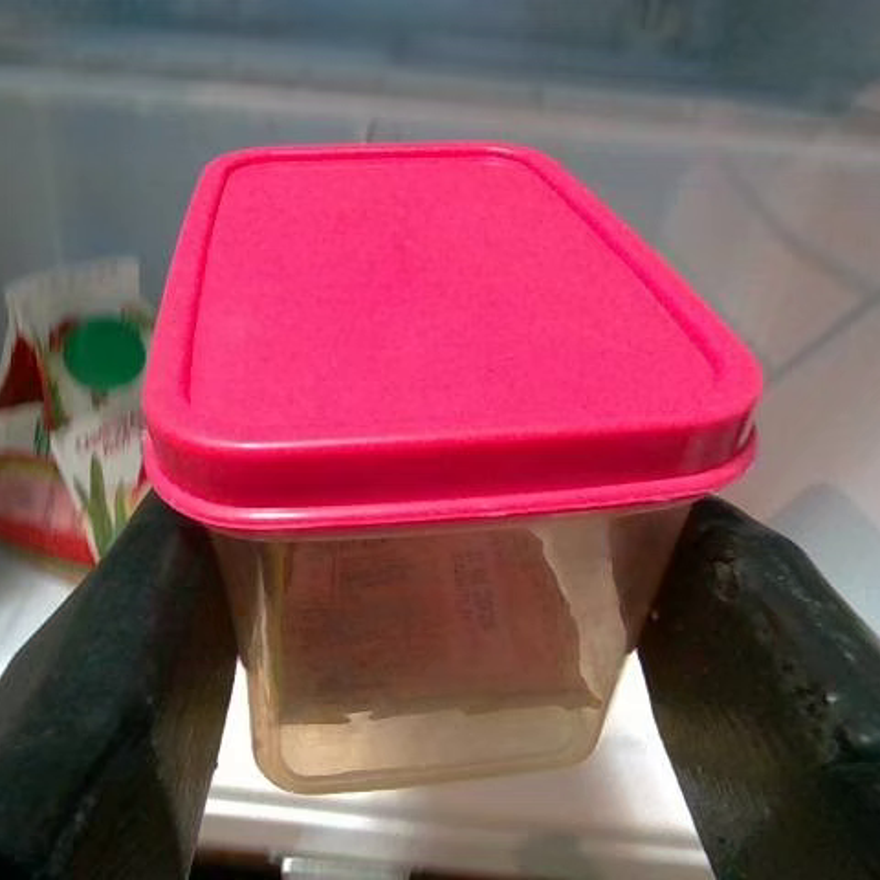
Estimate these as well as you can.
The pink-lidded container — how wide is it in reality?
[A] 5.7 cm
[B] 15.2 cm
[C] 3.5 cm
[D] 9.3 cm
Answer: A
From the pink-lidded container at pixel [444, 407], how far is the pink lid at pixel [420, 330] in cm?
Answer: 1.7 cm
Please report the distance between the lens and the pink-lidded container.
[A] 6.9 cm
[B] 2.2 cm
[C] 3.9 cm
[D] 1.2 cm
Answer: A
How long would the pink-lidded container be if I held it up to a ruler?
[A] 17.1 cm
[B] 10.3 cm
Answer: B
Need depth of the pink lid from the camera.
[A] 2.2 cm
[B] 4.3 cm
[C] 8.4 cm
[D] 16.3 cm
Answer: C
